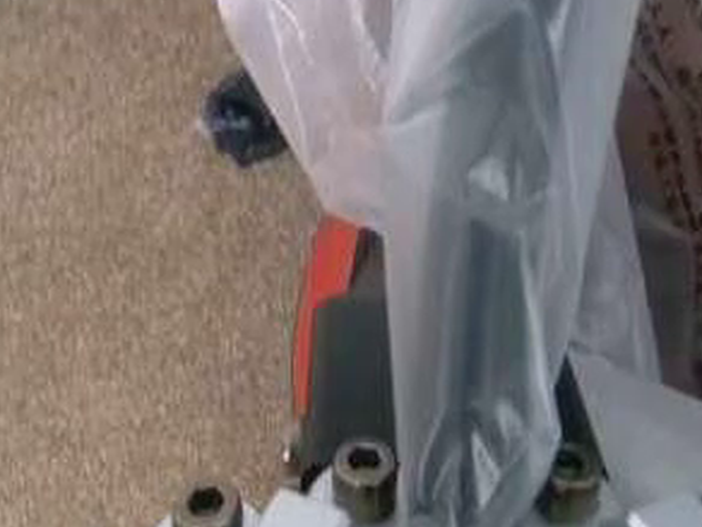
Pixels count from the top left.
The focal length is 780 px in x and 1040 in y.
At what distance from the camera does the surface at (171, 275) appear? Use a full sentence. The distance between the lens and the surface at (171, 275) is 43cm.
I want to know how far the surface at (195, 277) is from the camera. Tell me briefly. The surface at (195, 277) is at a depth of 43cm.
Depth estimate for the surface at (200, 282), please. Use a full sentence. From the viewpoint of this photo, the surface at (200, 282) is 43cm away.
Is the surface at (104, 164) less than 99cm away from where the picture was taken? yes
